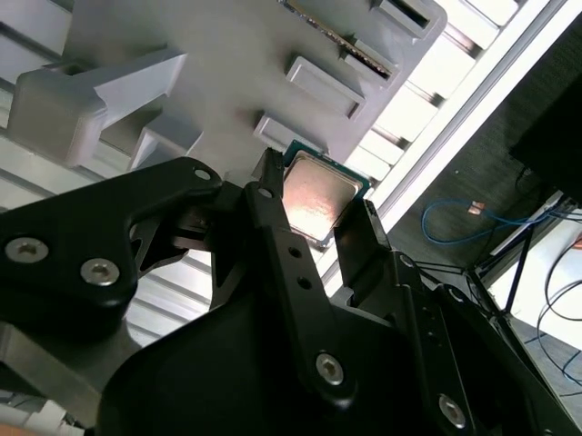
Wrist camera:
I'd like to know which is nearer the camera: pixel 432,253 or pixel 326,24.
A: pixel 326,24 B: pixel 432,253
A

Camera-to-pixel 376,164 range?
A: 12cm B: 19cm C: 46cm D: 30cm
D

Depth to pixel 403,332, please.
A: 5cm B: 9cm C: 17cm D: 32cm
B

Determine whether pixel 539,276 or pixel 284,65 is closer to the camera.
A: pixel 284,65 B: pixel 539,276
A

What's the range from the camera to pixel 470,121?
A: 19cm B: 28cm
B

